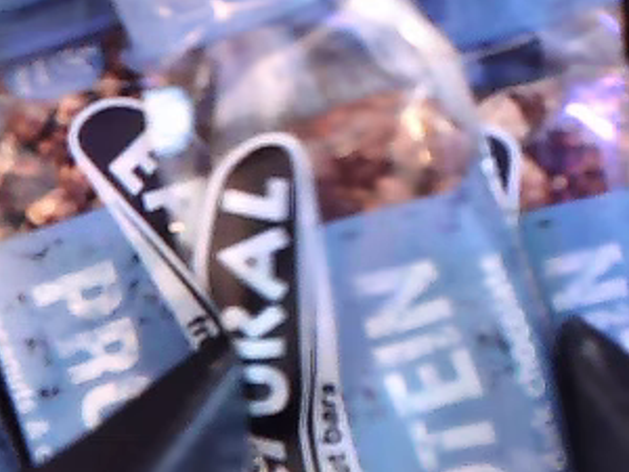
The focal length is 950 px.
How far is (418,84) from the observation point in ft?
0.370

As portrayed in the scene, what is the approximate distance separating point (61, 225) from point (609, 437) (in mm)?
75

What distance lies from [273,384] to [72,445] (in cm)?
3.1

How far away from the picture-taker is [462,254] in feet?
0.367

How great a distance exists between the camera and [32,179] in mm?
129

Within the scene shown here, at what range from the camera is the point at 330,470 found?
0.410 ft

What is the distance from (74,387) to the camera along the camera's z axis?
0.137m

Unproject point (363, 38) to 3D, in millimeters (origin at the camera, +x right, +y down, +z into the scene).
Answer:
(6, -24, 112)

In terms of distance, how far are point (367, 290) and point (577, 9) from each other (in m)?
0.052

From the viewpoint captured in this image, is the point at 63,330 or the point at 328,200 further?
the point at 63,330

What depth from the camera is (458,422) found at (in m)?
0.118

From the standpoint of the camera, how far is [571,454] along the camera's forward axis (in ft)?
0.393

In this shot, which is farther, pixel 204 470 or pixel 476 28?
pixel 476 28

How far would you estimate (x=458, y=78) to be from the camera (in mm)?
114

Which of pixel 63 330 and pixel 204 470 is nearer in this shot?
pixel 204 470

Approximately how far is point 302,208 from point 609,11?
0.177 ft

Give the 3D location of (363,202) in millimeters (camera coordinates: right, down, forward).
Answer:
(6, -4, 113)

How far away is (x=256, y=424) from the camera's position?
12.7cm

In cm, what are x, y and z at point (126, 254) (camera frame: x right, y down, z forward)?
(-2.5, 0.2, 13.2)

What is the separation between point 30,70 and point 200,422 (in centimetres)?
5.3

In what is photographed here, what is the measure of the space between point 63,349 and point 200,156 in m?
0.035
